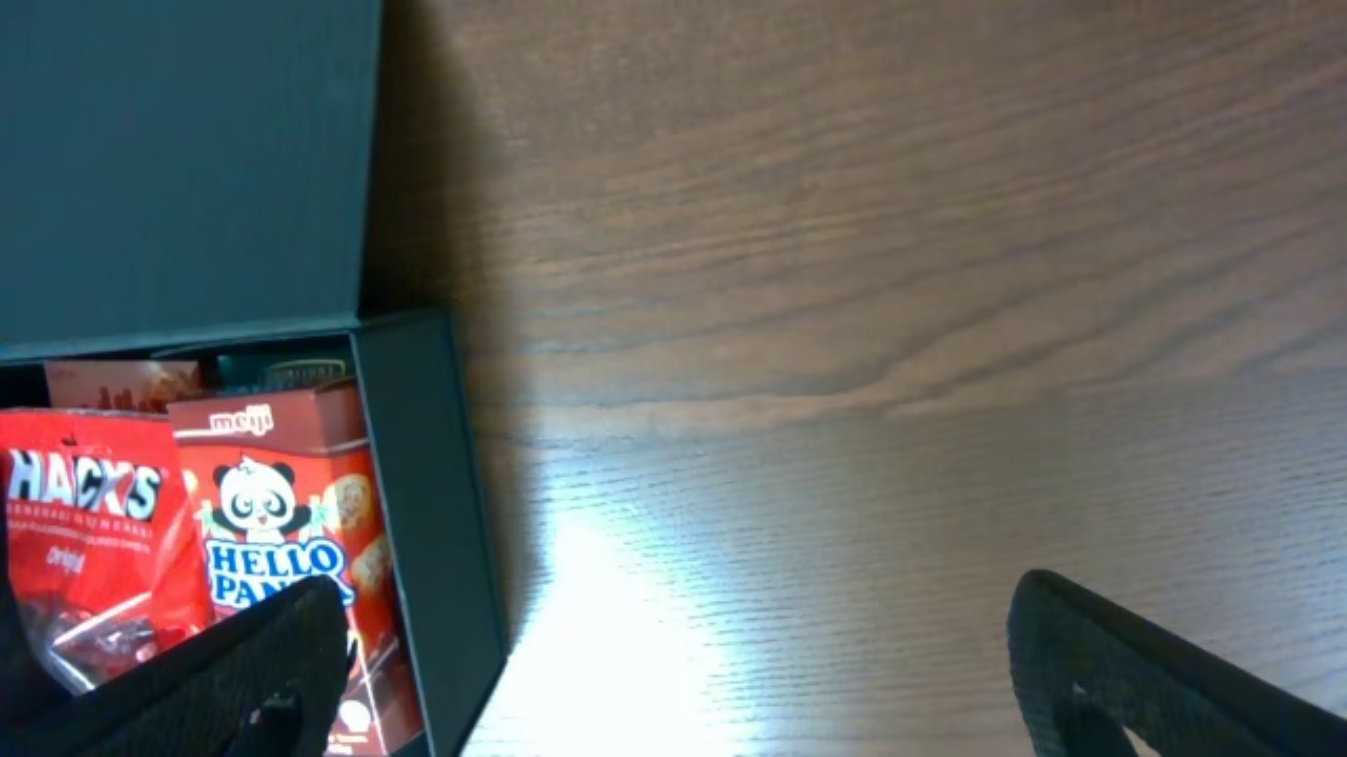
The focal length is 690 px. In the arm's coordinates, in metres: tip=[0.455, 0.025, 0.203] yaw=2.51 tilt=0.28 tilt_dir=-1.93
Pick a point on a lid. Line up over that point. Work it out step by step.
Lid: pixel (190, 106)
Where the gripper would land: (707, 378)
Gap right in the picture ≈ -0.199 m
Gap up in the picture ≈ 0.110 m
Picture right, in the arm's axes = (cos(yaw), sin(yaw)) = (cos(2.51), sin(2.51)) = (-0.807, 0.590)
Picture up, in the arm's axes = (-sin(yaw), cos(yaw)) = (-0.590, -0.807)
Move = gap right * picture right + gap up * picture up = -0.199 * (-0.807, 0.590) + 0.110 * (-0.590, -0.807) = (0.096, -0.206) m
Target = tip + move = (0.455, 0.025) + (0.096, -0.206) = (0.551, -0.181) m
Distance to move = sqrt(0.096^2 + (-0.206)^2) = 0.227 m
Lined up to begin with (within 0.02 m)? 0.227 >= 0.02, so no
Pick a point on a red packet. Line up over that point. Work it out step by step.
Red packet: pixel (106, 558)
Where the gripper would land: (707, 378)
Gap right in the picture ≈ -0.240 m
Gap up in the picture ≈ -0.069 m
Picture right, in the arm's axes = (cos(yaw), sin(yaw)) = (cos(2.51), sin(2.51)) = (-0.807, 0.590)
Picture up, in the arm's axes = (-sin(yaw), cos(yaw)) = (-0.590, -0.807)
Move = gap right * picture right + gap up * picture up = -0.240 * (-0.807, 0.590) + (-0.069) * (-0.590, -0.807) = (0.234, -0.086) m
Target = tip + move = (0.455, 0.025) + (0.234, -0.086) = (0.689, -0.061) m
Distance to move = sqrt(0.234^2 + (-0.086)^2) = 0.249 m
Lined up to begin with (within 0.02 m)? 0.249 >= 0.02, so no
